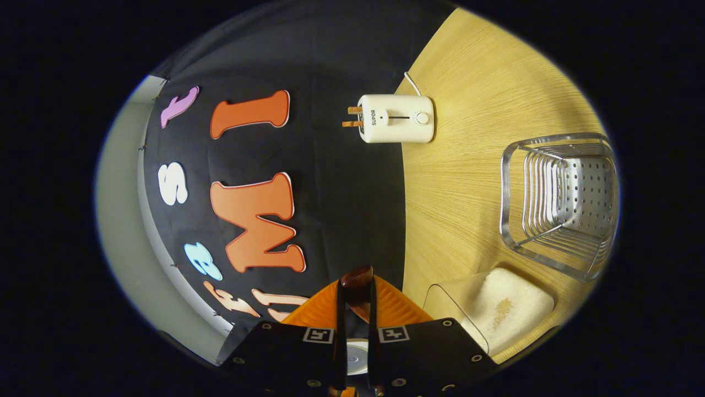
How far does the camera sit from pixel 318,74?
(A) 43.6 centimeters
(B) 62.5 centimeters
(A) 43.6 centimeters
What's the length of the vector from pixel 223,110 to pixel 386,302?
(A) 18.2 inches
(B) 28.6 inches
(B) 28.6 inches
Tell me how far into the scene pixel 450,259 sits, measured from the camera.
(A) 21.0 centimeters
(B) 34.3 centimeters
(B) 34.3 centimeters
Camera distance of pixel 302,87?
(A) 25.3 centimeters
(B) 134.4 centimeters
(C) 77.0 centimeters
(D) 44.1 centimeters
(D) 44.1 centimeters
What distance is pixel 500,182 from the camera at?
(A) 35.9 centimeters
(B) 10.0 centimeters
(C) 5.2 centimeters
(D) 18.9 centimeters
(D) 18.9 centimeters
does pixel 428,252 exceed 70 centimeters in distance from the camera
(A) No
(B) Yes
(A) No
